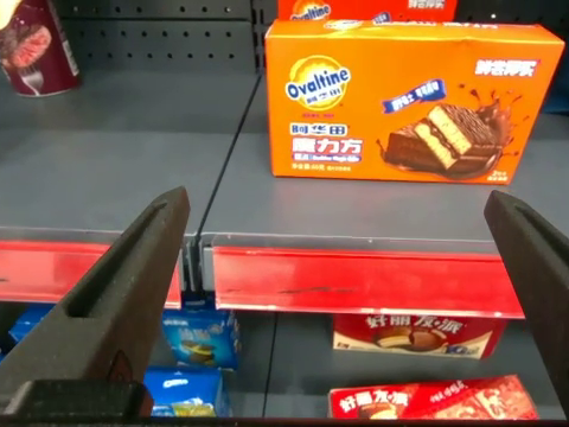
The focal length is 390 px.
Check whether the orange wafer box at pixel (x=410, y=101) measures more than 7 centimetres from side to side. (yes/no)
yes

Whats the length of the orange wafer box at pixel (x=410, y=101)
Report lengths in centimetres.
approx. 18.1 centimetres

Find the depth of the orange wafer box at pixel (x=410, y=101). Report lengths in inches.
approx. 10.1 inches

